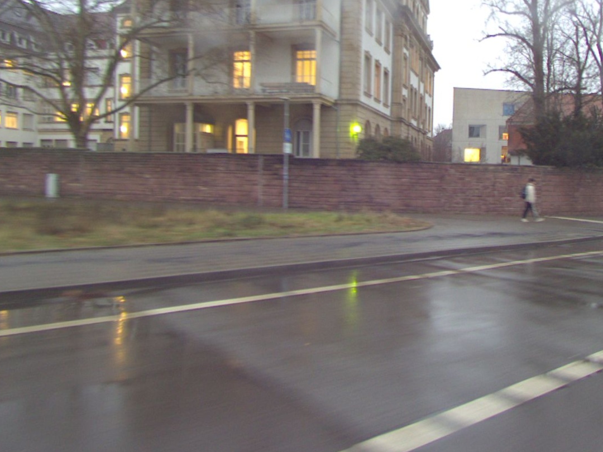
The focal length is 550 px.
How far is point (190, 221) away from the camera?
1494 cm

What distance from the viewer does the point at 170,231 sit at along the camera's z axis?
13.2 m

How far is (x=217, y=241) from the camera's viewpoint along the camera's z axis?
12.2m

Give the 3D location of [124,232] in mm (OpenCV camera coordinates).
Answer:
(-3849, 110, 12704)

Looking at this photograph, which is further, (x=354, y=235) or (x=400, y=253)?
(x=354, y=235)

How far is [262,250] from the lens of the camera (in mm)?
11440

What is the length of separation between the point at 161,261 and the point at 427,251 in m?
5.61

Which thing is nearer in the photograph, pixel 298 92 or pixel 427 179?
pixel 427 179

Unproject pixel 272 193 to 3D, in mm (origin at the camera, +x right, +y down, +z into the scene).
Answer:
(-1206, -1387, 24614)

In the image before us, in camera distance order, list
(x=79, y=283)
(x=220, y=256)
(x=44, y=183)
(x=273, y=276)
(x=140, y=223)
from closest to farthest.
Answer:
(x=79, y=283) < (x=273, y=276) < (x=220, y=256) < (x=140, y=223) < (x=44, y=183)

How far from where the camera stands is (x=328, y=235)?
13865 millimetres

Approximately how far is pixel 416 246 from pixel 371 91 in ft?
94.2

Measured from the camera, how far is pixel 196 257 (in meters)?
10.4

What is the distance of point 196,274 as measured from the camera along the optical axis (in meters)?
9.09

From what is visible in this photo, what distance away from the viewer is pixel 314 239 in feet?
43.1

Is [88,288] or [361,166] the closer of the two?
[88,288]

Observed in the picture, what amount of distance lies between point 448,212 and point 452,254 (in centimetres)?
1131

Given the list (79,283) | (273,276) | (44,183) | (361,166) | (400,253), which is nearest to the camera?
(79,283)

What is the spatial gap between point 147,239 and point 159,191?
14804 mm

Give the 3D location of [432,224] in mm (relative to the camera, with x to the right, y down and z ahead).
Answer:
(4311, -55, 17782)

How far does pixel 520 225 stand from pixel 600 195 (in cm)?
1061

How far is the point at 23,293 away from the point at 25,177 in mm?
23814

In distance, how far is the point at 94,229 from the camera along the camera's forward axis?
12.9 m
